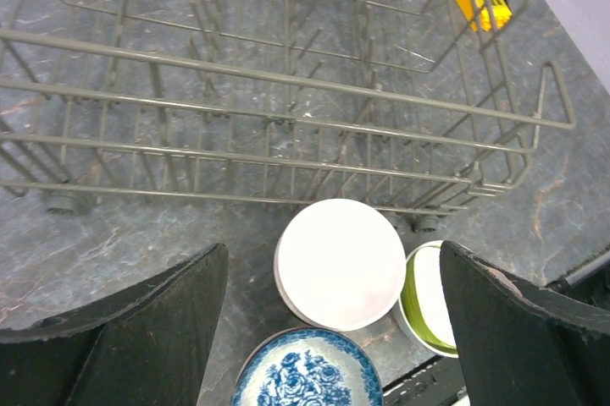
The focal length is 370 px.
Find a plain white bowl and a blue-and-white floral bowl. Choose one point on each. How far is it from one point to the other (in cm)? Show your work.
Plain white bowl: at (340, 261), depth ≈ 31.3 cm
Blue-and-white floral bowl: at (309, 370), depth ≈ 32.4 cm
Offset in the image plane ≈ 10.2 cm
Depth offset = 32.4 - 31.3 = 1.1 cm
Total distance = √(offset in the image plane² + depth offset²) = √(10.2² + 1.1²) = 10.3 cm
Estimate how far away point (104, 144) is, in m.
0.234
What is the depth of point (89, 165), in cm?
37.9
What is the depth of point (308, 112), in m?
0.477
